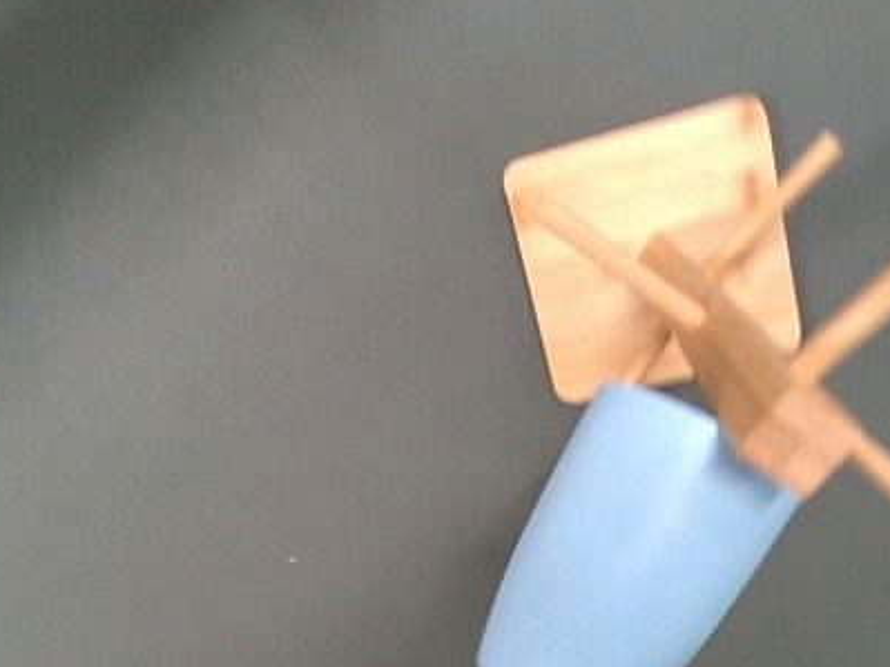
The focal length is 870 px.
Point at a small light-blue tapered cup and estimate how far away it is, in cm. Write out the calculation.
Location: (652, 525)
Edges: (535, 507), (715, 627)
Apparent size = √((715 - 535)² + (627 - 507)²) = 216 px
Actual size ≈ 7.0 cm
Depth = focal length × actual size / apparent size = 870 × 7.0 / 216 = 28.2 cm
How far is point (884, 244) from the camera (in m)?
0.535
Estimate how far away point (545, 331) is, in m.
0.571
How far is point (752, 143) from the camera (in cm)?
51.5
